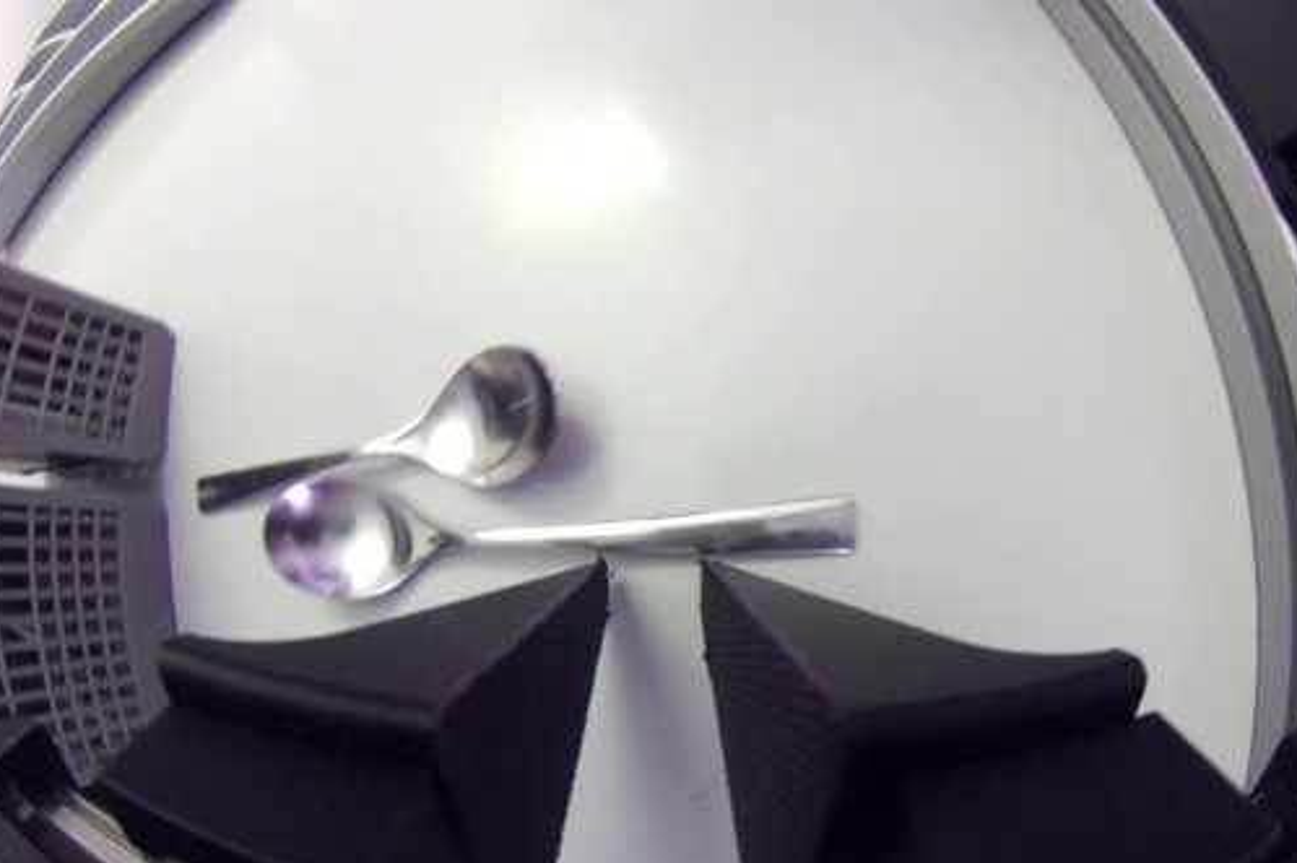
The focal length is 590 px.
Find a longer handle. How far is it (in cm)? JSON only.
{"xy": [807, 523], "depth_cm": 11.0}
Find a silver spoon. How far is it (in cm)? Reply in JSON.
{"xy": [352, 541], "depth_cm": 11.7}
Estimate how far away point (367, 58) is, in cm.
14.3
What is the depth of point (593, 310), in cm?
12.1
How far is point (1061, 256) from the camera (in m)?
0.11
